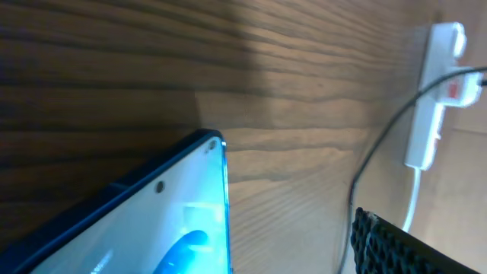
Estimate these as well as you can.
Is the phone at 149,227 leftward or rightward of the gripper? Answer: Left.
